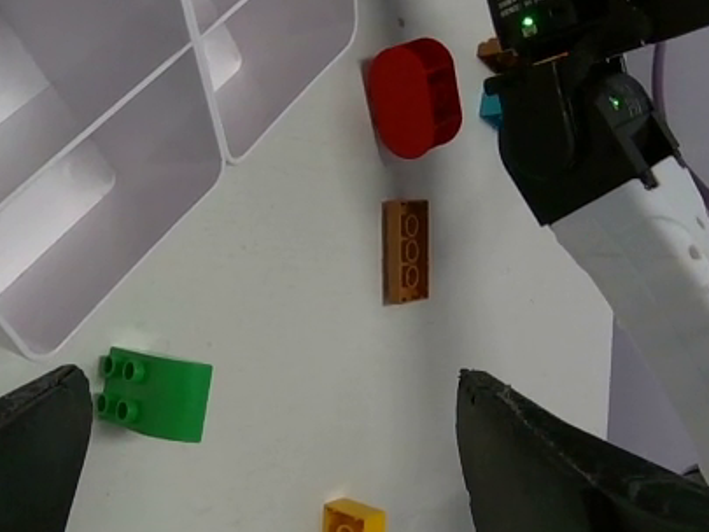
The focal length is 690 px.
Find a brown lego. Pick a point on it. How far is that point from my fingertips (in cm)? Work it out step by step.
Where the fingertips would meet: at (270, 384), depth ~ 14.9 cm
Brown lego: at (403, 217), depth ~ 42.3 cm
Forward = object depth - fingertip depth = 42.3 - 14.9 = 27.4 cm
Right of the fingertips ~ 7.2 cm
Down from the fingertips ~ -7.2 cm
Total distance = sqrt(forward**2 + right**2 + down**2) = sqrt(27.4**2 + 7.2**2 + (-7.2)**2) = 29.2 cm
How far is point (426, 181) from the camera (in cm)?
45.5
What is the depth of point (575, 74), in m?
0.333
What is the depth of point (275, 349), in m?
0.367
